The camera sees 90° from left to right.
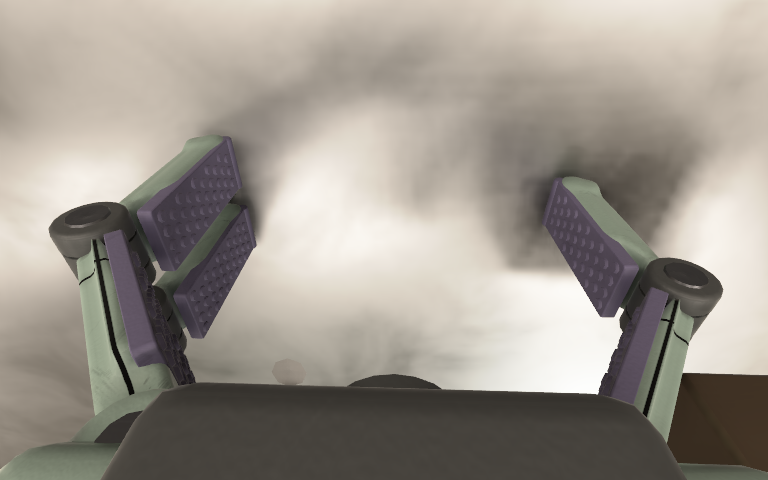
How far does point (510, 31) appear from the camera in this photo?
0.106m

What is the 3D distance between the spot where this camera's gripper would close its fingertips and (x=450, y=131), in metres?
0.030

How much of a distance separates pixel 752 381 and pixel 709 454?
0.074ft

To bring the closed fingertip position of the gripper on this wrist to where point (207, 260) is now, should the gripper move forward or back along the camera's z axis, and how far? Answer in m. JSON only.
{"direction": "back", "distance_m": 0.018}

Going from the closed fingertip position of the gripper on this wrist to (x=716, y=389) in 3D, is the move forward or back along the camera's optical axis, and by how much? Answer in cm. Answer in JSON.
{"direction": "back", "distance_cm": 4.2}

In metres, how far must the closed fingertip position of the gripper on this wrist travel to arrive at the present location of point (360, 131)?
0.027

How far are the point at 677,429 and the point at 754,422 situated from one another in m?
0.015

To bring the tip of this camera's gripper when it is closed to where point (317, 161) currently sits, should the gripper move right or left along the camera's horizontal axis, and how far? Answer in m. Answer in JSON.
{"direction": "left", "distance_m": 0.026}

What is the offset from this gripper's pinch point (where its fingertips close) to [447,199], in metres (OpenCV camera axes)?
(0.019, -0.003, 0.005)

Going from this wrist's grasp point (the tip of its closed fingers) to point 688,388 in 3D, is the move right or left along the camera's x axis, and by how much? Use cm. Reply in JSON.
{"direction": "right", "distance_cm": 6.9}

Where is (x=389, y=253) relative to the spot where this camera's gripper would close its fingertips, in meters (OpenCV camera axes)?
(-0.002, 0.017, 0.020)

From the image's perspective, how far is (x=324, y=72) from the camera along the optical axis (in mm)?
113

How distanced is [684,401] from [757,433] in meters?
0.013

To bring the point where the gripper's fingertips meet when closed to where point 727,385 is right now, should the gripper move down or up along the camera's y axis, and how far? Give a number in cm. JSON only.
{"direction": "down", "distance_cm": 4.7}

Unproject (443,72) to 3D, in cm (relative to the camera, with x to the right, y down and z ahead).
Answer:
(1.7, -4.9, 11.2)

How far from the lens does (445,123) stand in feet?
0.397

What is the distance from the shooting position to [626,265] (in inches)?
3.62

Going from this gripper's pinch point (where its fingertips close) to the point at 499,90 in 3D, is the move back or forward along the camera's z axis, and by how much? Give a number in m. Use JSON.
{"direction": "back", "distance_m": 0.017}

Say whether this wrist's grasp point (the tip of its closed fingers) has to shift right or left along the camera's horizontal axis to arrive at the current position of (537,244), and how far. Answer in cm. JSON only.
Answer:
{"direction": "right", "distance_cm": 5.5}

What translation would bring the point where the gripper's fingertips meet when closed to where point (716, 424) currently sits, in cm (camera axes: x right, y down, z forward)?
(6.9, 5.2, -4.9)
